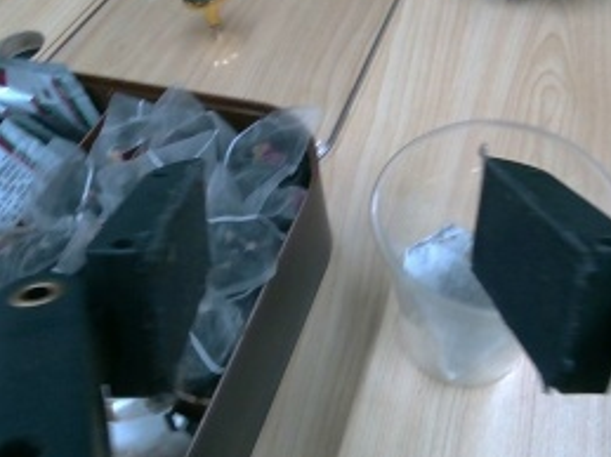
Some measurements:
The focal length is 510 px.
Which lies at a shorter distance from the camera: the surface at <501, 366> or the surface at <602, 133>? The surface at <501, 366>
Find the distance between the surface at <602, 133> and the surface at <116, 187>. About 25.1 cm
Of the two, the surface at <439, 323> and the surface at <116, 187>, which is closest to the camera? The surface at <439, 323>
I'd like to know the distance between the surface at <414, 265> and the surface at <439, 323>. About 3.5 cm
